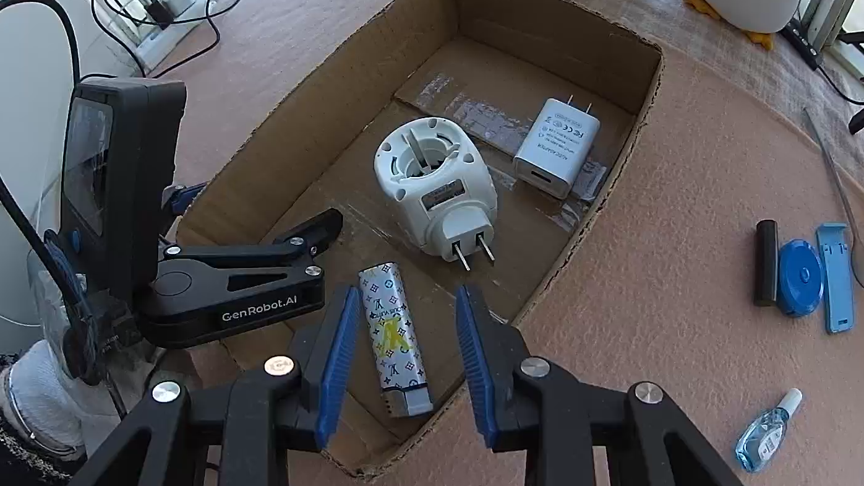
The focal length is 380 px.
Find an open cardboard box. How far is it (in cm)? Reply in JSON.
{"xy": [551, 229], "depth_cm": 20.4}
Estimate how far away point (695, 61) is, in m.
0.23
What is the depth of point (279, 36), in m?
0.36
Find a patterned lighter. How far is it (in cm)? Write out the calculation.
Position in the image: (394, 337)
Edge pixels: (371, 346), (416, 336)
Size in pixels = √((416 − 371)² + (346 − 336)²) = 46 px
Physical size ≈ 2.3 cm
Distance from the camera = focal length × physical size / size in pixels = 380 × 2.3 / 46 = 19.0 cm
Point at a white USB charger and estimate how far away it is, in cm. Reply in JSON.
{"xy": [556, 147], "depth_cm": 19.5}
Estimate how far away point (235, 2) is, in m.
0.43
